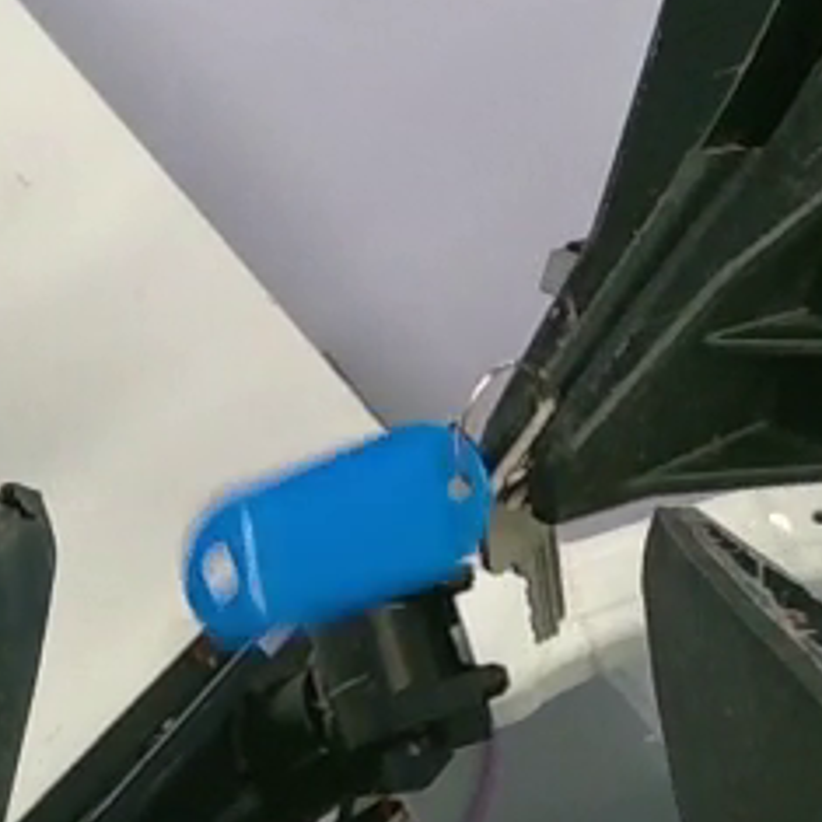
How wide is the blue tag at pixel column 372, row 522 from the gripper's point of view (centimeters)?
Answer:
1.9 centimeters
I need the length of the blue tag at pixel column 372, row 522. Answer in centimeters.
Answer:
4.2 centimeters
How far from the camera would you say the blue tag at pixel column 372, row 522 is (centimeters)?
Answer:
17.7 centimeters
